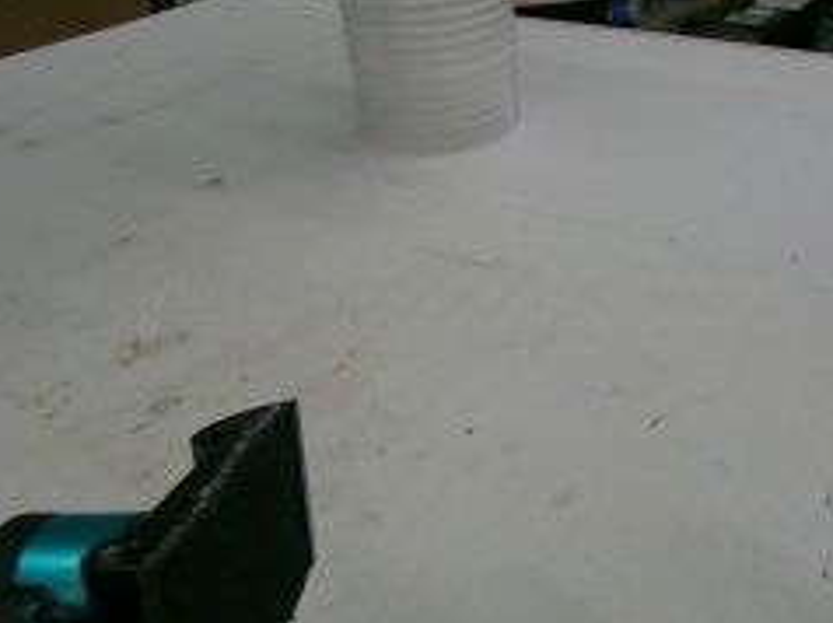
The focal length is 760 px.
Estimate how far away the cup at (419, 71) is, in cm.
30.9
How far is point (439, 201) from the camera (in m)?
0.279
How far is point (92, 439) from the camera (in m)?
0.192
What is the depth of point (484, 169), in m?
0.298
